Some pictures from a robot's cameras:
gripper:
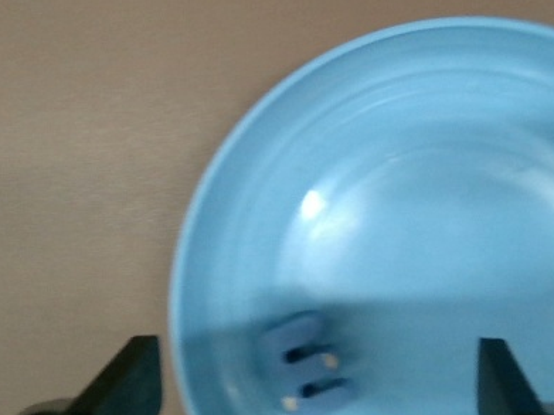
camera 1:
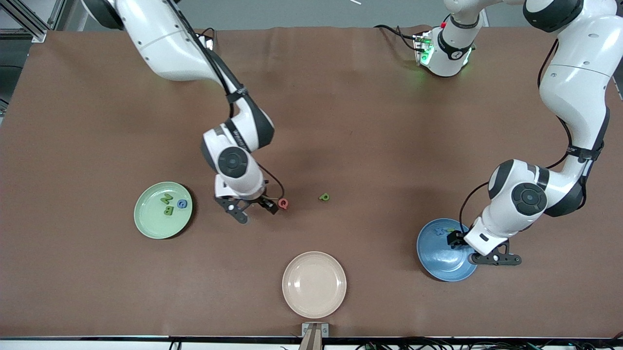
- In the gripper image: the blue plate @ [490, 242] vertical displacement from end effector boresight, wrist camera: up by 2.9 centimetres
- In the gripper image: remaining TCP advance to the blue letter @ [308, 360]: 3.2 centimetres
